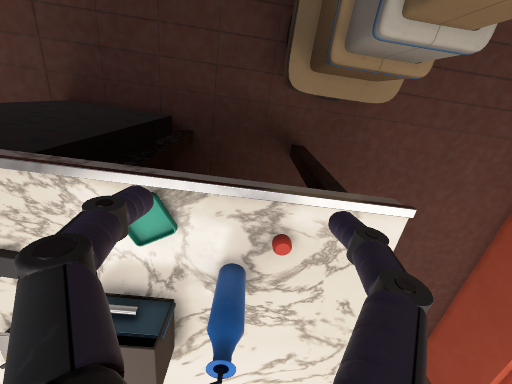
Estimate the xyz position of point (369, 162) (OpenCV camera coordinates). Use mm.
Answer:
(663, -172, 1335)

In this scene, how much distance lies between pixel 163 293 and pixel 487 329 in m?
2.130

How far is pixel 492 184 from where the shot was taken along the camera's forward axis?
1.397 meters

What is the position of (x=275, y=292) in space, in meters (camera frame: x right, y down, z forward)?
(0.045, 0.230, 0.523)

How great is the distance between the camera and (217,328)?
1.187 feet

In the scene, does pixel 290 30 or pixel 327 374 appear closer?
pixel 327 374

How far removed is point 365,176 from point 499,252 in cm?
107.8

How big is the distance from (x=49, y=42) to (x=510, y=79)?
2.287 meters

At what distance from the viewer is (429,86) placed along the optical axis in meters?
1.178

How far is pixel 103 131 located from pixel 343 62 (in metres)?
0.763

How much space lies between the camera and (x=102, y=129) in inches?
28.00

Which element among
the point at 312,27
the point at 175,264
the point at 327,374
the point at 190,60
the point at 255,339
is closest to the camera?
the point at 175,264

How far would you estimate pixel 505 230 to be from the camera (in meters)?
1.490

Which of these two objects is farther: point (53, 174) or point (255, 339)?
point (255, 339)

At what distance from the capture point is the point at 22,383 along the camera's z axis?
4.3 cm

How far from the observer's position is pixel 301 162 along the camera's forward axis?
3.332ft

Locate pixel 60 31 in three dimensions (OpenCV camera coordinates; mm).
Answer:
(-916, -752, 1072)

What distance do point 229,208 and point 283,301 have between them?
0.887 feet

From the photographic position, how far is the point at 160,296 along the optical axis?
52.5cm

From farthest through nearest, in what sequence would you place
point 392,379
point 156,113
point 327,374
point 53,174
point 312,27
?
point 156,113, point 312,27, point 327,374, point 53,174, point 392,379

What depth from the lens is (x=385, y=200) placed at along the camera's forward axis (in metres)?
0.479

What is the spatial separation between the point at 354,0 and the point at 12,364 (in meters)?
0.894

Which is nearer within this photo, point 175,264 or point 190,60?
point 175,264
